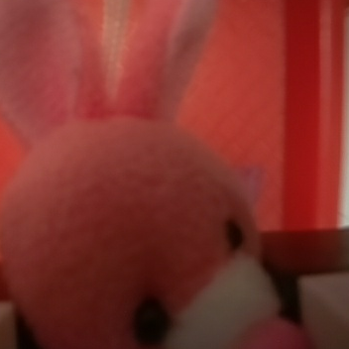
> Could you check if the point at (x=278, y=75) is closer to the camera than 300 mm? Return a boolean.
True
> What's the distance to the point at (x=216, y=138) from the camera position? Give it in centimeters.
Around 13.1 cm.
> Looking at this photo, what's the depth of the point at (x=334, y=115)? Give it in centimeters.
Around 11.8 cm.
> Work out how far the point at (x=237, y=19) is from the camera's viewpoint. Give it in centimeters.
Around 12.4 cm.
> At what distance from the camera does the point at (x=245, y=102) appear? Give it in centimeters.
Around 13.0 cm.
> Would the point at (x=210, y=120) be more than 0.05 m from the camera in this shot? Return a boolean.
True
